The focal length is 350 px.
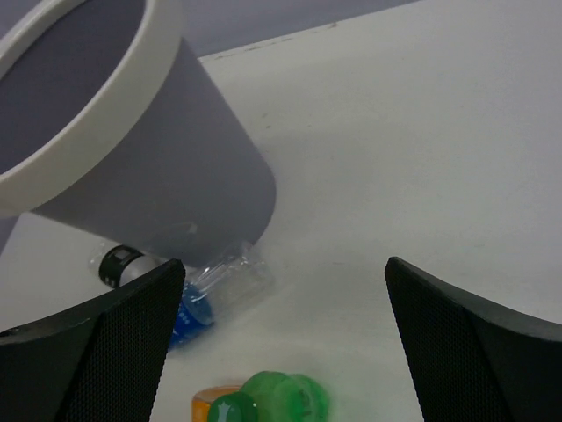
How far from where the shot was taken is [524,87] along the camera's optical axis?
1.329ft

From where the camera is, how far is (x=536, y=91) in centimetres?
39.7

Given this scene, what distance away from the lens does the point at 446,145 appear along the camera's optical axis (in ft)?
1.354

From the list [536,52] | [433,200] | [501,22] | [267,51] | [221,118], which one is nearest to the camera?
[221,118]

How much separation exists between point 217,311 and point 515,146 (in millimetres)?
394

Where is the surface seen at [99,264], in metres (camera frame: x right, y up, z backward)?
(-0.259, -0.065, -0.471)

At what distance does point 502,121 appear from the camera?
398 mm

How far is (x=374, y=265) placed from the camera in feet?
1.268

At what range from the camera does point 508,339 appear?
6.6 cm

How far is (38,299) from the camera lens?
1.933ft

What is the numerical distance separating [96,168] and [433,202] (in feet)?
1.104

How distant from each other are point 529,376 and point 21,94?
47.5cm

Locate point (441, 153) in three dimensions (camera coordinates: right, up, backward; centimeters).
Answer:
(18.3, 7.5, -41.1)

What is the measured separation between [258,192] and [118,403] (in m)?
0.337

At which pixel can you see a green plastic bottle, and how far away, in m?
(281,400), 0.258 m

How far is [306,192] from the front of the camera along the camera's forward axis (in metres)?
0.463

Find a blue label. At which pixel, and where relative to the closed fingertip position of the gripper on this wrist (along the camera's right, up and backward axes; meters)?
[190, 316], offset (-0.111, -0.097, -0.244)

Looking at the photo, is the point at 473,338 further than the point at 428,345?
No

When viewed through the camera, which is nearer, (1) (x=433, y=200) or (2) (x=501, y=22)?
(1) (x=433, y=200)
